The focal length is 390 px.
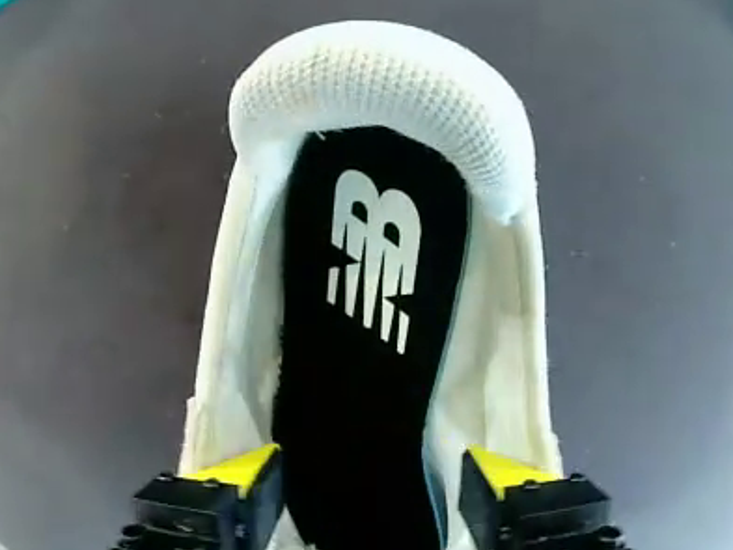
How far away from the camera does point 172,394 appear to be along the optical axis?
0.19 meters

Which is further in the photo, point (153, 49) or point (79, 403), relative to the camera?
point (79, 403)

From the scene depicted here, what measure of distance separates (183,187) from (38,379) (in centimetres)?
18.4

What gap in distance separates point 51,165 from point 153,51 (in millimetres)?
89

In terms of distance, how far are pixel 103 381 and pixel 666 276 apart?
0.32 m

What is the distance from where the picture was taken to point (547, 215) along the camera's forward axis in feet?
0.52

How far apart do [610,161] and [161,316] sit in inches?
9.07

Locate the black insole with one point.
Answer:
[366,353]

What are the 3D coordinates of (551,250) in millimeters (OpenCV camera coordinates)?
(83, -12, 163)

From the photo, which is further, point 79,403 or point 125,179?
point 79,403

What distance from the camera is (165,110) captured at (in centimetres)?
15.8

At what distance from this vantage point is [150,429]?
195mm

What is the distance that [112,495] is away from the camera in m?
0.21

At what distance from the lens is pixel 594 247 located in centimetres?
16.1

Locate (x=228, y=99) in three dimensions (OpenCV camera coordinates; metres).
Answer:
(-0.062, -0.079, 0.157)

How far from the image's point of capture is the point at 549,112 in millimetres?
150

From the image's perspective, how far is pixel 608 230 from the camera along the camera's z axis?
159 millimetres

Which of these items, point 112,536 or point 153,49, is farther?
point 112,536
